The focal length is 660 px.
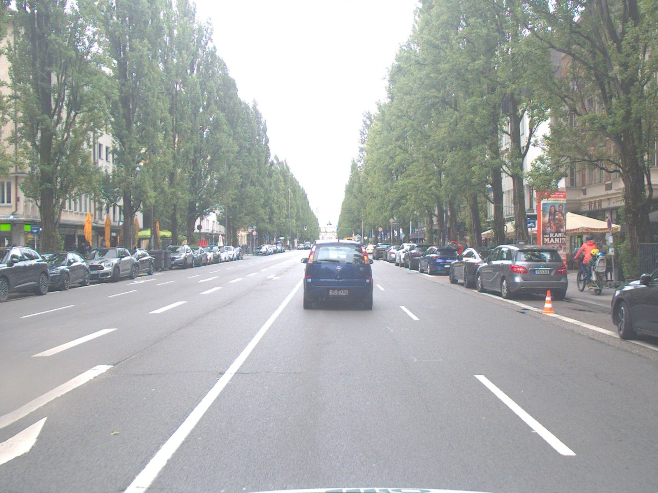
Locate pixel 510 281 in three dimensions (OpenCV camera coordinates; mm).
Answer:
(5262, 967, 19201)

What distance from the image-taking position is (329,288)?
14995mm

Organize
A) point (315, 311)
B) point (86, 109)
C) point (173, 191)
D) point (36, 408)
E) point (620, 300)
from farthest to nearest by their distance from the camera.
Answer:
point (173, 191) > point (86, 109) > point (315, 311) > point (620, 300) > point (36, 408)

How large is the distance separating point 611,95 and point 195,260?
3515cm

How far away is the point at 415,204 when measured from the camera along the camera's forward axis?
5764cm

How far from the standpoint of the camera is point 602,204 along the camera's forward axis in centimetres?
4259

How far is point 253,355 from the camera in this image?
9.24 m

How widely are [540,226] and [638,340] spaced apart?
22.5 meters

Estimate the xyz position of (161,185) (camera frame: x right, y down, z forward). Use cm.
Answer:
(-1377, -474, 5475)

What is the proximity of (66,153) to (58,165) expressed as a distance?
2.64ft

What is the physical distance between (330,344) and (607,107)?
675 inches

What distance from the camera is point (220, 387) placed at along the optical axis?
278 inches

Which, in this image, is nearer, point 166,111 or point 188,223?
point 166,111

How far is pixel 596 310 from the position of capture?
52.5 feet

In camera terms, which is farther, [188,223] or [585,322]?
[188,223]

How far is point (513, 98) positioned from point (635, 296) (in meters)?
26.9

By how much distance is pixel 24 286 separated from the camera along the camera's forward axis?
21847 millimetres

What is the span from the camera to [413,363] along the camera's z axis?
8.74 m

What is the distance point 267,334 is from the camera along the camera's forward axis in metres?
11.4

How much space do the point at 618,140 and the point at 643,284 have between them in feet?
43.1

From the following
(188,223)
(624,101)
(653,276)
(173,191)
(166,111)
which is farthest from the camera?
(188,223)

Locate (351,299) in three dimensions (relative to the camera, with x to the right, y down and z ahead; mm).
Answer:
(518, 1158, 15231)

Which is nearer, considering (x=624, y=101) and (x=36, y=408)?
(x=36, y=408)
